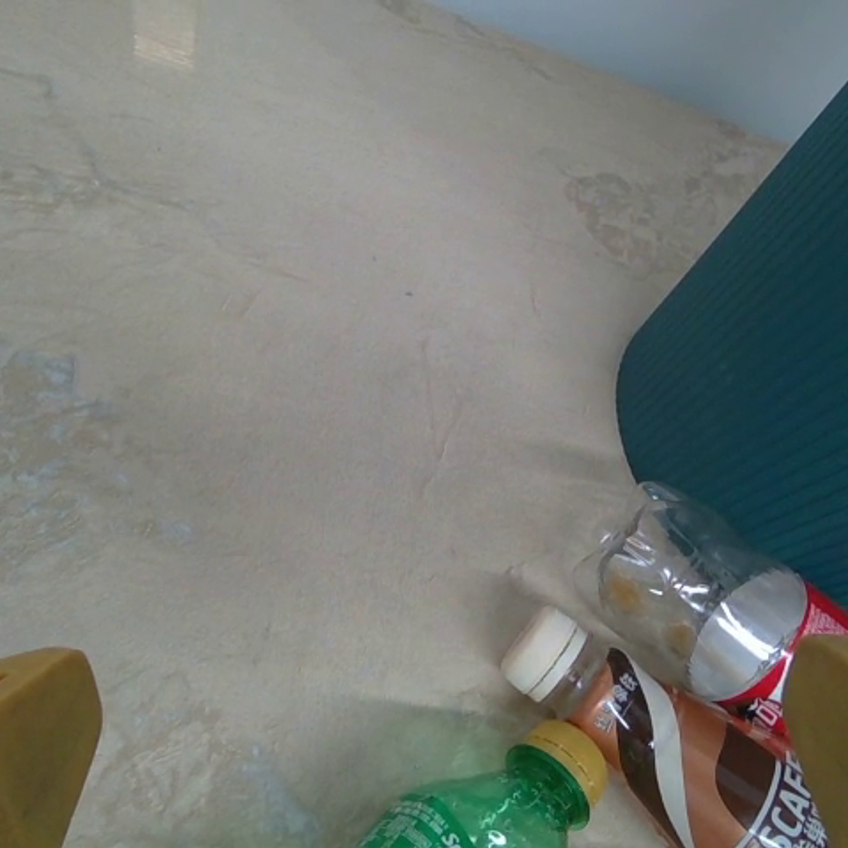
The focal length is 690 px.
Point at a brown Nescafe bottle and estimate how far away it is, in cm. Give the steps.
Pixel: (716, 783)
Edges: (639, 797), (696, 699)
Size in the image = sqrt((696 - 639)^2 + (797 - 699)^2) = 113 px
Physical size ≈ 3.8 cm
Distance from the camera = focal length * physical size / size in the image = 690 * 3.8 / 113 = 23.2 cm
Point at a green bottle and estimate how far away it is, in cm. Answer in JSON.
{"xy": [524, 806], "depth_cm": 20.8}
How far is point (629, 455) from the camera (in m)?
0.336
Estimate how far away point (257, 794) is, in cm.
22.0
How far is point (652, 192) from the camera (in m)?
0.456
